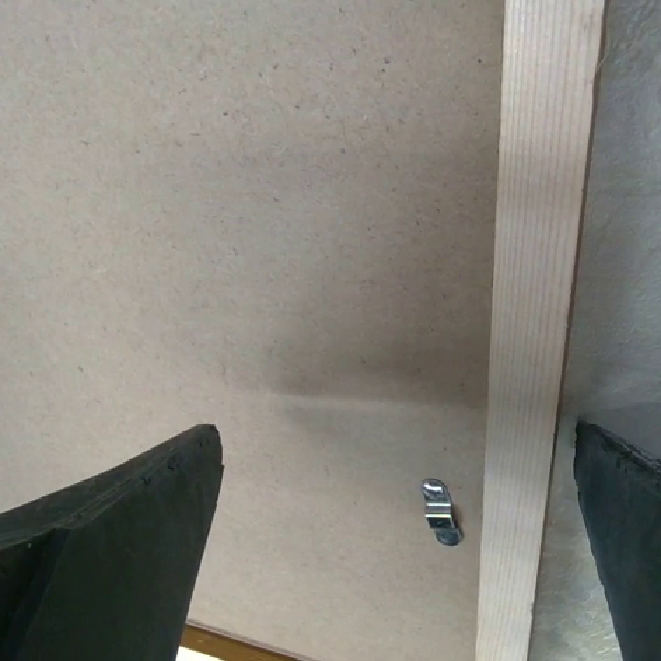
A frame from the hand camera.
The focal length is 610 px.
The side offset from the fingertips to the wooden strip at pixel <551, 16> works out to 3 cm right.
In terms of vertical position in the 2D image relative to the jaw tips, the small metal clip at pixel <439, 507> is further down.
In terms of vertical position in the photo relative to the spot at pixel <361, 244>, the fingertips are further down.
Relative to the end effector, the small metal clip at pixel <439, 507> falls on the right.
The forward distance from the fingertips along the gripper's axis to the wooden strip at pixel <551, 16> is 3 cm.
